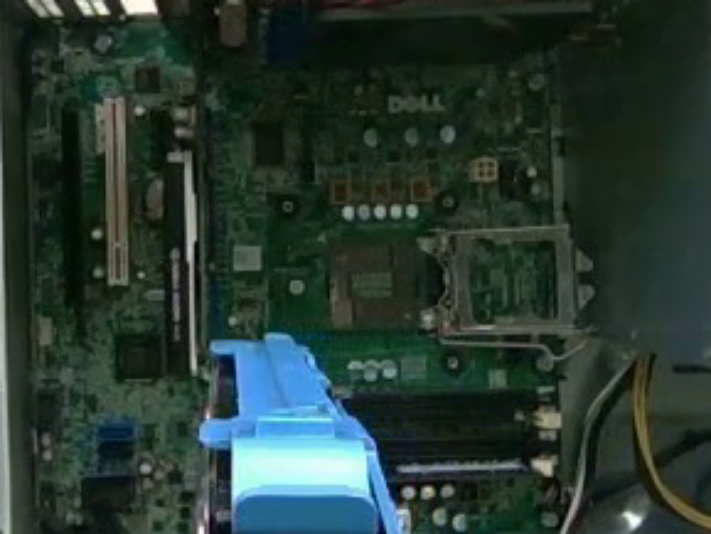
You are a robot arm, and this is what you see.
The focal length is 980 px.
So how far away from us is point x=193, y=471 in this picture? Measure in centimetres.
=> 45.0 cm
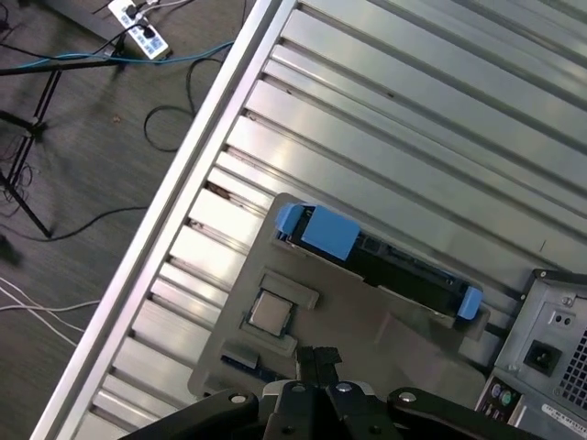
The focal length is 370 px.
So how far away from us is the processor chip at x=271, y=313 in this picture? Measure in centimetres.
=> 33.1 cm
